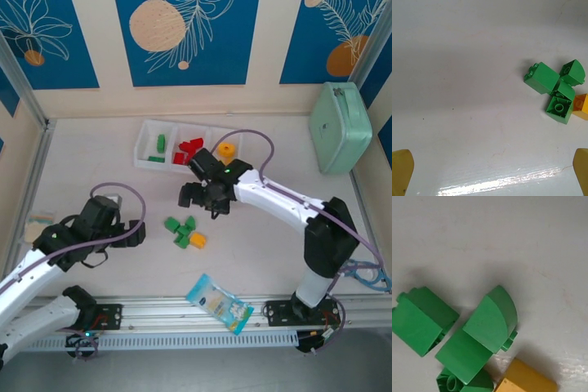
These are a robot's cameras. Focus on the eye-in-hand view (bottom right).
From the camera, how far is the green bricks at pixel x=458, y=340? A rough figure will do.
20 cm

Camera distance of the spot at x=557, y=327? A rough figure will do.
20 cm

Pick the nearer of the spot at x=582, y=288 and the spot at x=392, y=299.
the spot at x=582, y=288

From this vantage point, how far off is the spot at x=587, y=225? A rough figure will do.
18 cm

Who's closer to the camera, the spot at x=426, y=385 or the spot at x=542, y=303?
the spot at x=542, y=303

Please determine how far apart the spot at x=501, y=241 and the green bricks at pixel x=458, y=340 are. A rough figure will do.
8 cm

